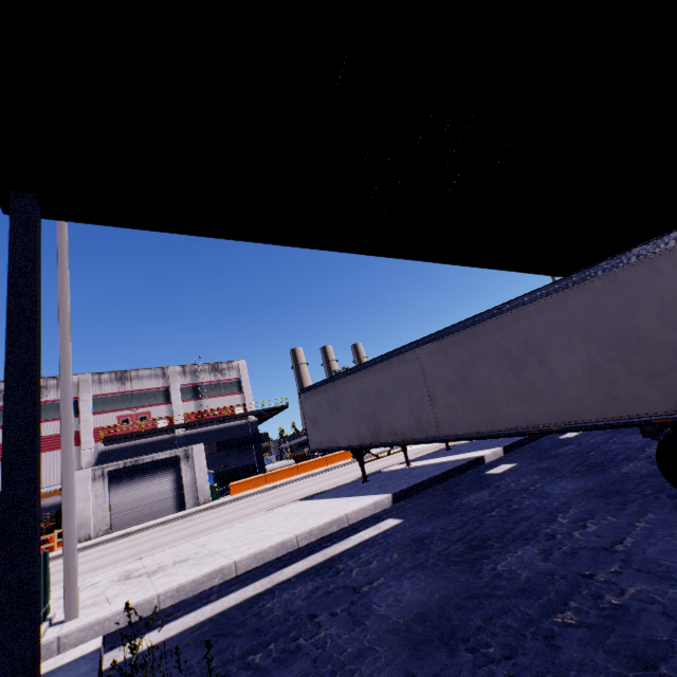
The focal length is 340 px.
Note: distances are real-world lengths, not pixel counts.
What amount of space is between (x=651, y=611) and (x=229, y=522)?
47.0 ft

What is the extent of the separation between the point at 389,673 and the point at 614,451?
939 centimetres

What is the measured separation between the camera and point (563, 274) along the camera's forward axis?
42.9 ft

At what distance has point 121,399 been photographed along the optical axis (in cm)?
3497

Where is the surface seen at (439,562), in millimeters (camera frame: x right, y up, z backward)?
(1594, -3529, -5340)

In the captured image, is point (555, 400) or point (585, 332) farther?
point (555, 400)

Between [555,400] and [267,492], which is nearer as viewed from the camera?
[555,400]

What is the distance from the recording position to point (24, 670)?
2.79 m

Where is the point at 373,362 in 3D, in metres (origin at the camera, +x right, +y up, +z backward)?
(1.17, -0.79, -11.20)

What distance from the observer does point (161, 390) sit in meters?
37.2

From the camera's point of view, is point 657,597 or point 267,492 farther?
point 267,492

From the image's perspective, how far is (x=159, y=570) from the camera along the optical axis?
7.16 metres

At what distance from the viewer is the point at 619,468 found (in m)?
7.82

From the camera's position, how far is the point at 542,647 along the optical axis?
316 centimetres

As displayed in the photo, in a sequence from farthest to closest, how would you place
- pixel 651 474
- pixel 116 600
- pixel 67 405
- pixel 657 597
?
1. pixel 651 474
2. pixel 67 405
3. pixel 116 600
4. pixel 657 597

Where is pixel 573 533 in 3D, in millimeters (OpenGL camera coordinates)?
(3629, -3009, -5219)

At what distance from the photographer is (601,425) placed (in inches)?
240

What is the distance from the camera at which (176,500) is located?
2742cm

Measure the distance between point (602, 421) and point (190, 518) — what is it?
22863mm

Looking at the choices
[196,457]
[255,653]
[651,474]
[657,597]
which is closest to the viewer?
[657,597]

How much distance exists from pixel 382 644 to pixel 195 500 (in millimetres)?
28815

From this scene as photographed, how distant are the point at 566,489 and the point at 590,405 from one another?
2.26 m

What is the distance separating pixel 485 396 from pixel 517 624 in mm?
4982
